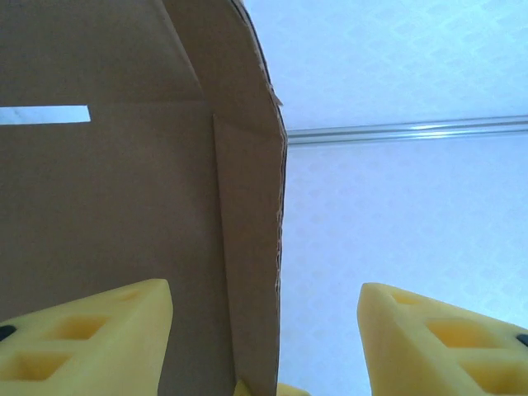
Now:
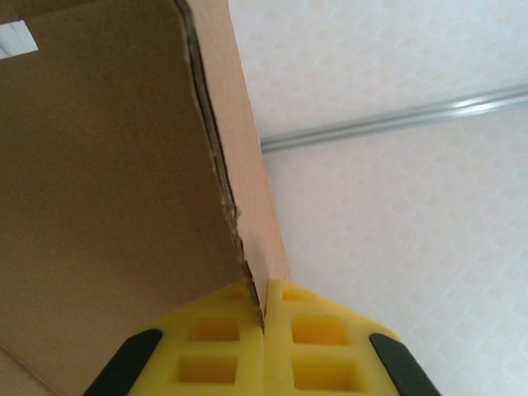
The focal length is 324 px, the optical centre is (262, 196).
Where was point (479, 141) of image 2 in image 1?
[425, 165]
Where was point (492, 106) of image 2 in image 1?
[440, 133]
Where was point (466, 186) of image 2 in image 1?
[408, 205]
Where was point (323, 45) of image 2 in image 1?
[291, 60]
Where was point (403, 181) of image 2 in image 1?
[354, 194]
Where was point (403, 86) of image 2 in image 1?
[364, 105]
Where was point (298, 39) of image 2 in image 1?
[267, 50]
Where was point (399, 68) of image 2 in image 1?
[361, 90]
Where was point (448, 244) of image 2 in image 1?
[385, 257]
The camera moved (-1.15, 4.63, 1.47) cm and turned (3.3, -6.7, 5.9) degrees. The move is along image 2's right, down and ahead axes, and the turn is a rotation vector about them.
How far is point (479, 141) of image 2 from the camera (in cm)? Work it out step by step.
Same point in image 1: (425, 165)
Lens distortion: small
With the camera's turn undone = (425, 165) rotated by (-3.3, 6.7, -5.9) degrees = (471, 163)
Disparity in y = 163 - 141 = 22 px
Pixels from centre = 163 - 196 = -33 px
Depth = (focal length · move down - pixels from centre · move ahead) / disparity = (324 · 4.63 - (-33) · 1.47) / 22 = (1500.12 - (-48.51)) / 22 = 1548.63 / 22 = 70.4 cm
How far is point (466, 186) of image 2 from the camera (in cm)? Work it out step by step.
Same point in image 1: (408, 205)
Lens distortion: small
With the camera's turn undone = (408, 205) rotated by (-3.3, 6.7, -5.9) degrees = (458, 207)
Disparity in y = 207 - 186 = 21 px
Pixels from centre = 207 - 196 = 11 px
Depth = (focal length · move down - pixels from centre · move ahead) / disparity = (324 · 4.63 - 11 · 1.47) / 21 = (1500.12 - 16.17) / 21 = 1483.95 / 21 = 70.7 cm
